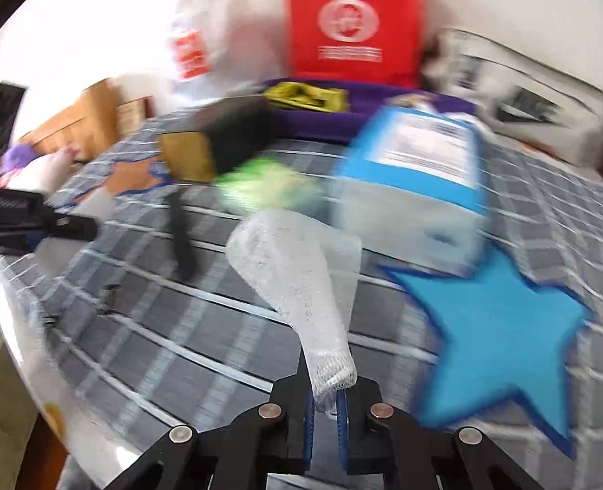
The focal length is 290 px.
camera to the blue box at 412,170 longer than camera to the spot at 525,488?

Yes

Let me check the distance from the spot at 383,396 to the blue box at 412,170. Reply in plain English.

Approximately 13.0cm.

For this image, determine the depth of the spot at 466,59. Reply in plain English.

That's 34.5cm.

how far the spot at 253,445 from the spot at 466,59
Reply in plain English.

They're about 54.2cm apart.

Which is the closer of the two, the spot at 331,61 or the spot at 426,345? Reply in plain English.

The spot at 426,345 is closer.

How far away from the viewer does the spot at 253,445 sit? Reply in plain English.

It's roughly 5.7cm from the lens.

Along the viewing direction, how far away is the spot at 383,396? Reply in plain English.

Estimated at 12.2cm.

